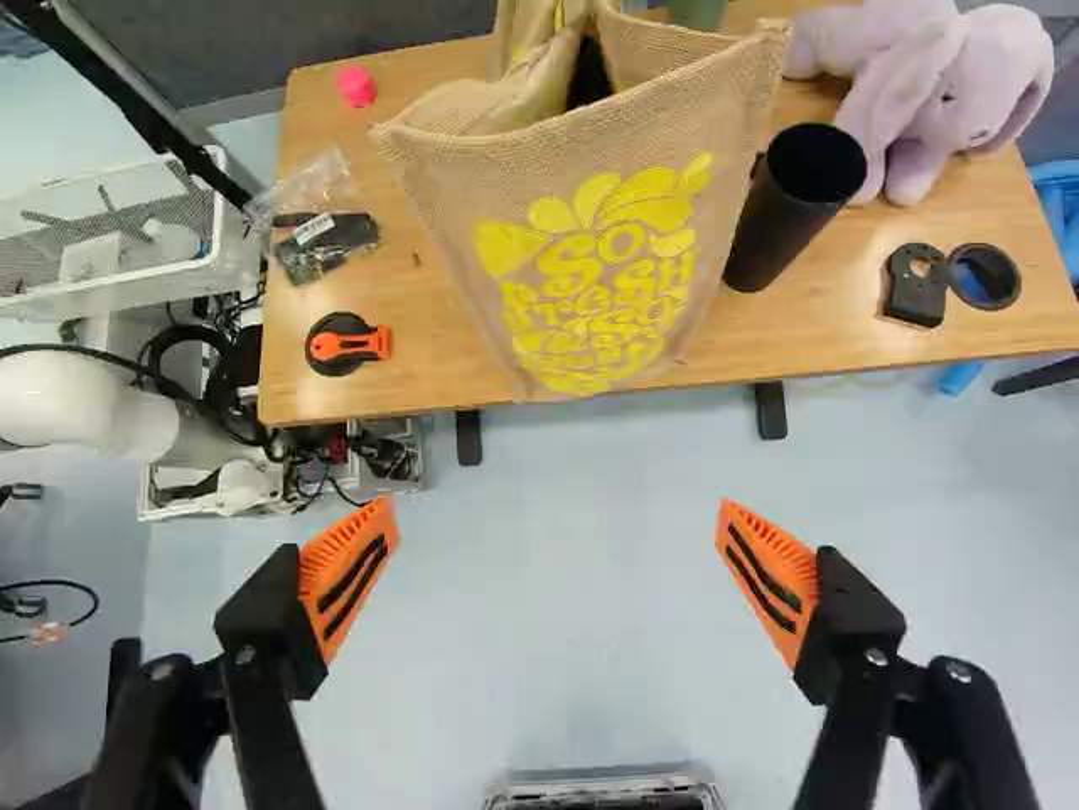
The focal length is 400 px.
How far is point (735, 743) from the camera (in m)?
1.000
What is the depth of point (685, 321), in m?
0.385
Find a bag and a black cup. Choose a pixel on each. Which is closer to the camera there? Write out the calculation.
Bag: at (582, 223), depth ≈ 24.5 cm
Black cup: at (811, 169), depth ≈ 39.3 cm
Comparison: 24.5 < 39.3
Closer to the camera: bag
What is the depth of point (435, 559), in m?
1.151
